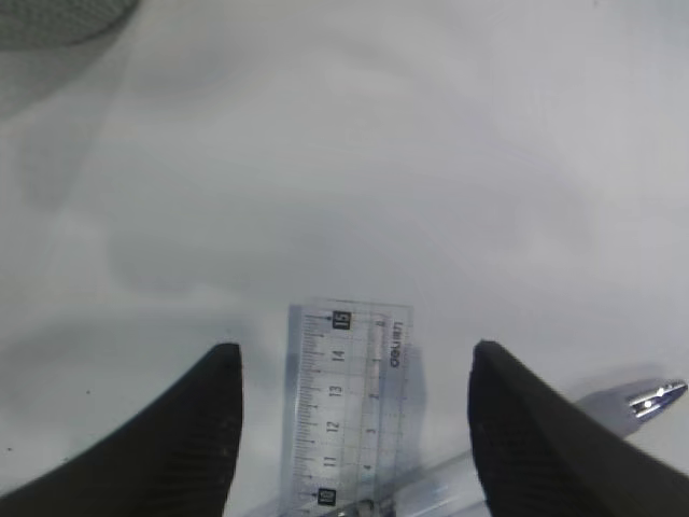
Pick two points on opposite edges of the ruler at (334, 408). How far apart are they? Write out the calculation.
True size ≈ 3.3 cm
Edges: (294, 407), (403, 411)
Size in pixels = √((403 − 294)² + (411 − 407)²) = 109 px
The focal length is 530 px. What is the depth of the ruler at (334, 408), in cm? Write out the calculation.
Depth = focal length × true size ÷ size in pixels = 530 × 3.3 ÷ 109 = 16.0 cm
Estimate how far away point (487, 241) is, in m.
0.157
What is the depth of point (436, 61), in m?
0.161
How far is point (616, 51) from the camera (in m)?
0.153
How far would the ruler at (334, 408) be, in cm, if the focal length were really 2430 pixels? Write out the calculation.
Depth = focal length × true size ÷ size in pixels = 2430 × 3.3 ÷ 109 = 73.6 cm
